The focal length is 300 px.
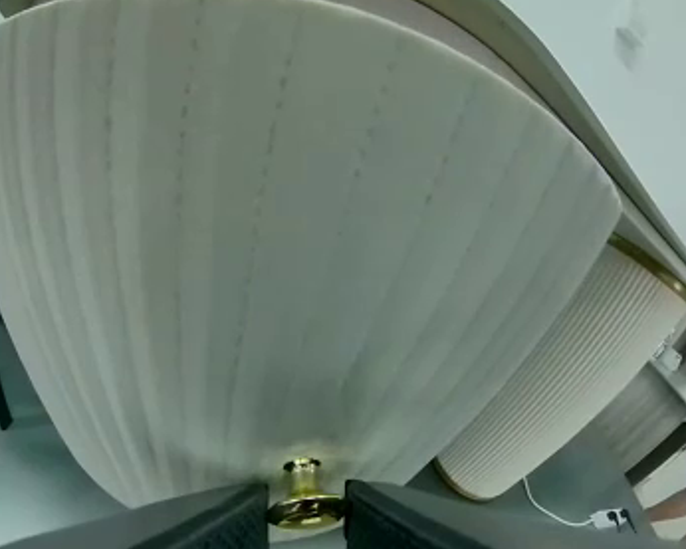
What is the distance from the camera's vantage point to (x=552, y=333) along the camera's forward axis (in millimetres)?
585

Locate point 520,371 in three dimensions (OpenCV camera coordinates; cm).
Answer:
(42.4, 21.2, 63.7)

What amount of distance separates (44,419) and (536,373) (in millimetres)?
1206

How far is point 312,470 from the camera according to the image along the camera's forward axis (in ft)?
0.285

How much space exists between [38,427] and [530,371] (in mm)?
1209

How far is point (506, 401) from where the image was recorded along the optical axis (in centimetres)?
64.6

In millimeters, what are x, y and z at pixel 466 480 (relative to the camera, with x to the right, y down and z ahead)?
(360, 547, 678)

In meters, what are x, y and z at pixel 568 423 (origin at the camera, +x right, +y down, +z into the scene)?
(0.535, 0.316, 0.564)

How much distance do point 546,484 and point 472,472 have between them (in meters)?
0.479

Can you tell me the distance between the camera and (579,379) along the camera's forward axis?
0.534 metres

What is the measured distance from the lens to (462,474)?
684 mm

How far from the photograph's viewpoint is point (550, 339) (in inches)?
23.10

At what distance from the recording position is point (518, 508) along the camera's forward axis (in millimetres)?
716

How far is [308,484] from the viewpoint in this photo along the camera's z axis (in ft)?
0.274

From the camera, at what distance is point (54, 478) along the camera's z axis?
38.2 cm
